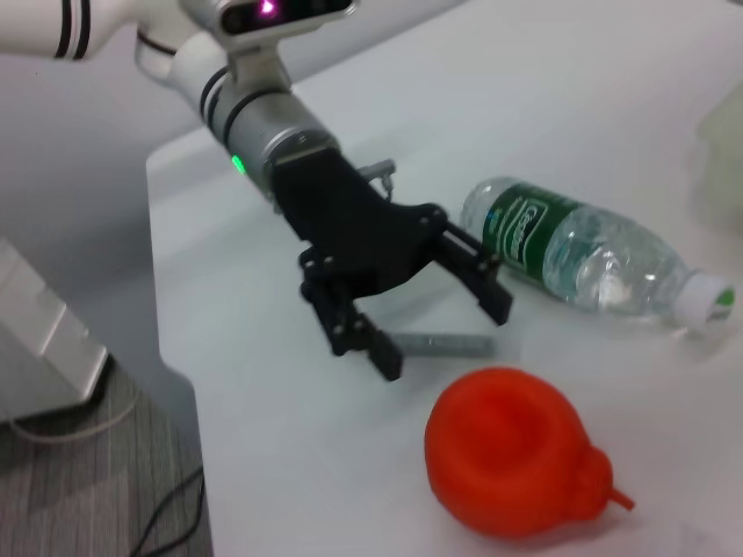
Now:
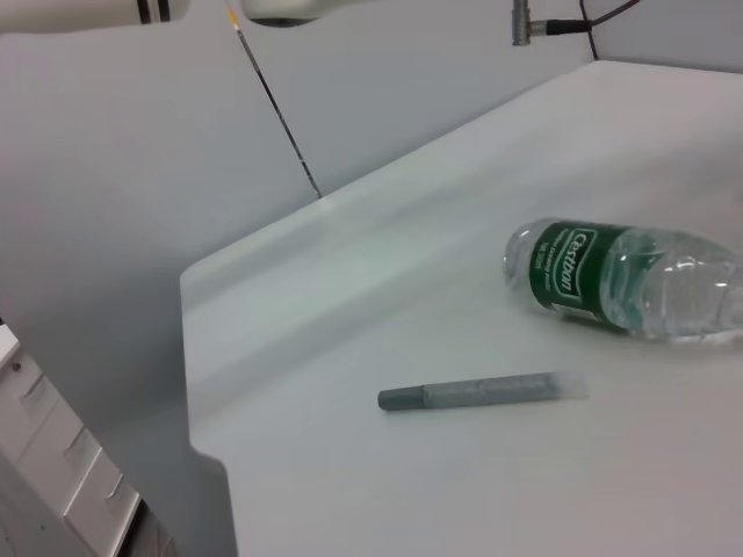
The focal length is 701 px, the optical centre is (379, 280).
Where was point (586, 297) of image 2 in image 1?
[531, 268]
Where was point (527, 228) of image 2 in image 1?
[488, 183]
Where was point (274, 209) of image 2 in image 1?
hidden
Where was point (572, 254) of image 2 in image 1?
[523, 226]
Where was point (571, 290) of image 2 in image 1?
[518, 259]
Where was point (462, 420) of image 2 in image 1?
[408, 369]
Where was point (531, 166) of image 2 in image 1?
[505, 82]
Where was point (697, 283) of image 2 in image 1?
[629, 272]
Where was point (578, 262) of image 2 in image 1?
[526, 236]
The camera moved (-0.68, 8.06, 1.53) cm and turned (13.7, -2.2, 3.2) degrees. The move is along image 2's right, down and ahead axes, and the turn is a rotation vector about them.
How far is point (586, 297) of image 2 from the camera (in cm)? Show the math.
In image 1: (531, 268)
Lens distortion: small
Corrected for the turn = (531, 268) rotated by (-13.7, 2.2, -3.2) degrees = (567, 429)
Shift in y = 429 - 297 = 132 px
Pixels from centre = 429 - 280 = 149 px
Depth = (focal length * move down - pixels from centre * move ahead) / shift = (701 * 8.06 - 149 * 1.53) / 132 = (5650.06 - 227.97) / 132 = 5422.09 / 132 = 41.1 cm
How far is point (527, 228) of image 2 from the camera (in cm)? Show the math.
In image 1: (488, 183)
Lens distortion: small
Corrected for the turn = (488, 183) rotated by (-13.7, 2.2, -3.2) degrees = (514, 345)
Shift in y = 345 - 228 = 117 px
Pixels from centre = 345 - 280 = 65 px
Depth = (focal length * move down - pixels from centre * move ahead) / shift = (701 * 8.06 - 65 * 1.53) / 117 = (5650.06 - 99.45) / 117 = 5550.61 / 117 = 47.4 cm
